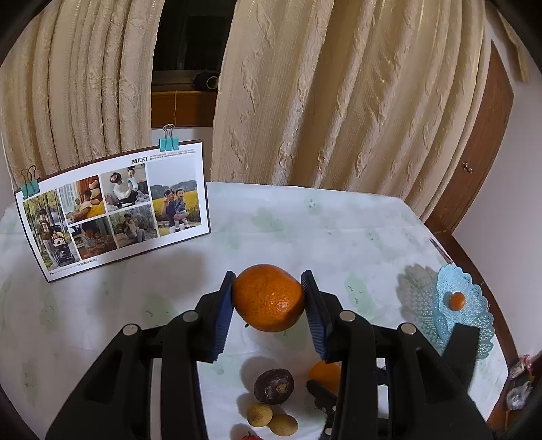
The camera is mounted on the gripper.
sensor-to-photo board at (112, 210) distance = 21.4 cm
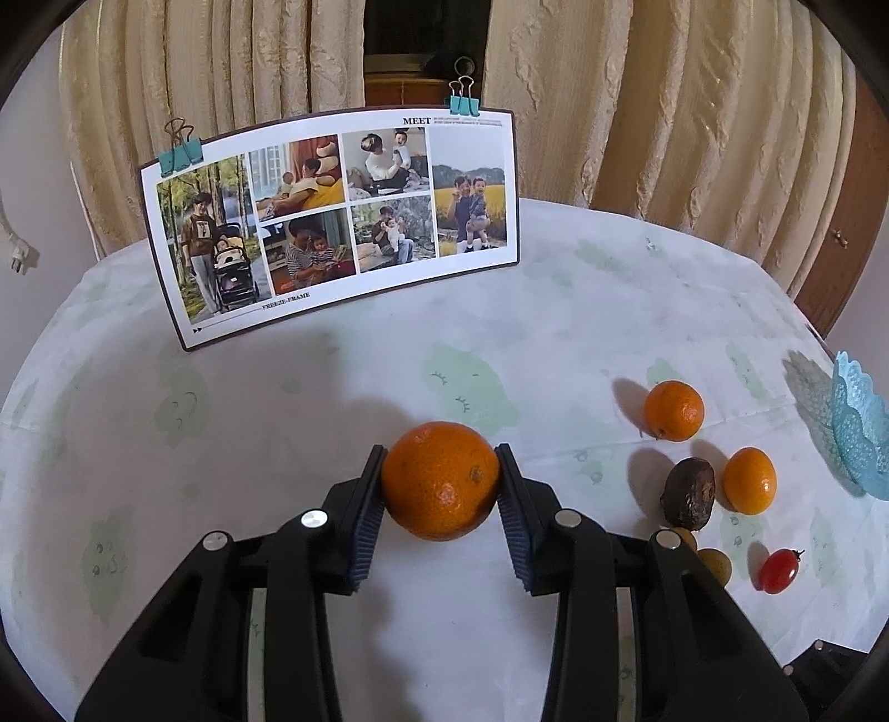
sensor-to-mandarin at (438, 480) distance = 9.1 cm
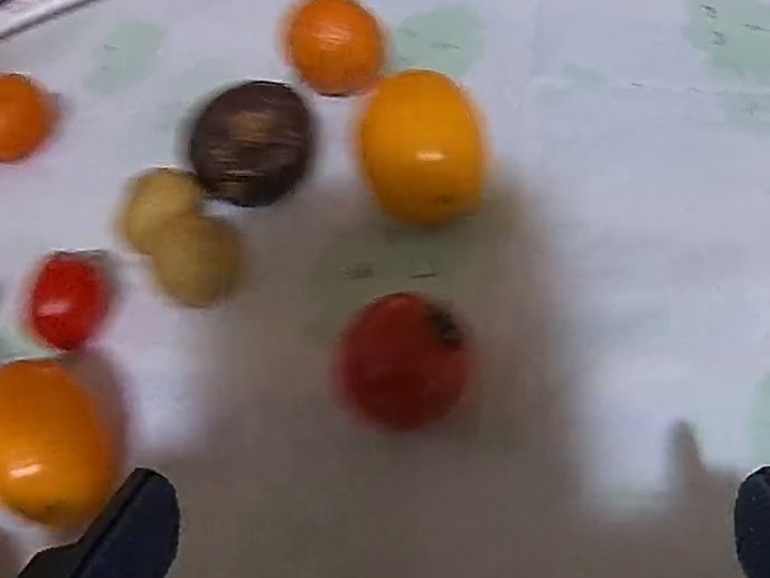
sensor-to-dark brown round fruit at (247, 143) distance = 19.7 cm
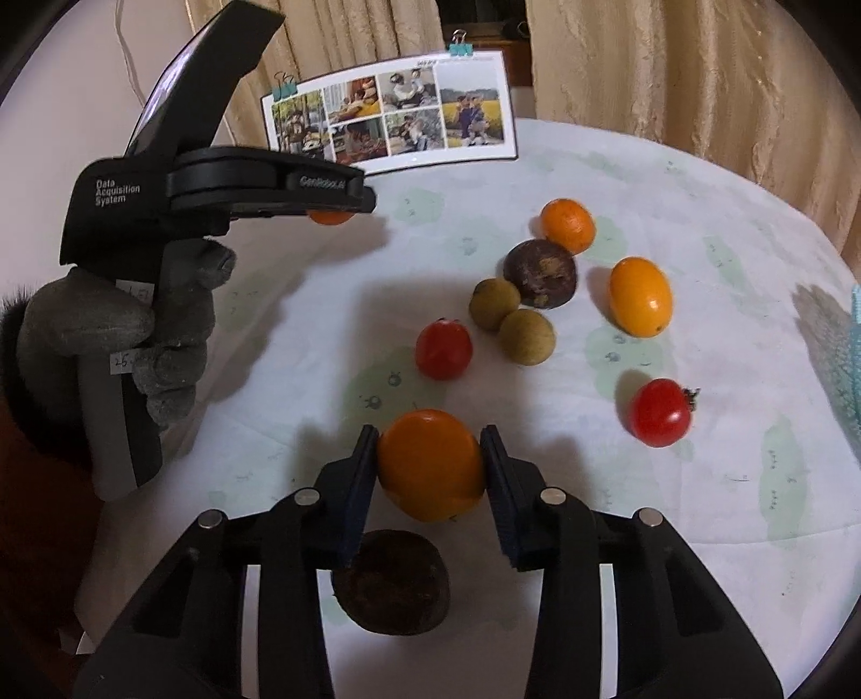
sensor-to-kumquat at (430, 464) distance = 9.9 cm
